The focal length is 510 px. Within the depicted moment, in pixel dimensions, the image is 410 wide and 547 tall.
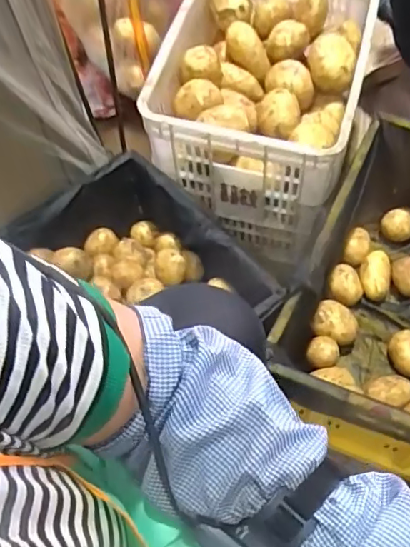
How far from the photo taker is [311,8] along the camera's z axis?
114.4 cm

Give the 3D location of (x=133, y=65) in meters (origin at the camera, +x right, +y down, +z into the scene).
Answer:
(-0.146, -0.436, 1.334)

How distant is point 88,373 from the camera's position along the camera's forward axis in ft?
0.93

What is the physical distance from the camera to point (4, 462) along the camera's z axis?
0.854 feet

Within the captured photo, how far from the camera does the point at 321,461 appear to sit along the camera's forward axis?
1.082 ft

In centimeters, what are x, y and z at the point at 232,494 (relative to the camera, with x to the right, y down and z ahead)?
(1.8, 14.9, 32.2)

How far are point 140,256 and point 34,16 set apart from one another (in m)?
0.36

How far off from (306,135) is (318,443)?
28.44 inches

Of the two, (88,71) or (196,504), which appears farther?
(88,71)

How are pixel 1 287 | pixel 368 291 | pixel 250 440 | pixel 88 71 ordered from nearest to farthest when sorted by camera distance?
pixel 1 287 → pixel 250 440 → pixel 368 291 → pixel 88 71

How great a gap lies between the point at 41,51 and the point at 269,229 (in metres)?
0.47

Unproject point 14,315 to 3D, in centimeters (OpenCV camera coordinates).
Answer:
(-8.9, 2.4, 26.1)

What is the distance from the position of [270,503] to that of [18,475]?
155 millimetres

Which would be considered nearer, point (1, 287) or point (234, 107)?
point (1, 287)

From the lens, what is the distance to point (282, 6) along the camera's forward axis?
119.4 cm

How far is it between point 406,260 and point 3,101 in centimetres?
72.8

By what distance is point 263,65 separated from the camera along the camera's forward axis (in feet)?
3.94

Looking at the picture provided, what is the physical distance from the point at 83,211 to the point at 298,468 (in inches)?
29.70

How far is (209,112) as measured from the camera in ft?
3.34

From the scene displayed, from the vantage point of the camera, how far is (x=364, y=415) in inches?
27.80

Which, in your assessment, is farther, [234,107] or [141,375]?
[234,107]

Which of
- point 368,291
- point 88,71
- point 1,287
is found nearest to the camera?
point 1,287

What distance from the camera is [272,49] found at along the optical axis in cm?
115.8
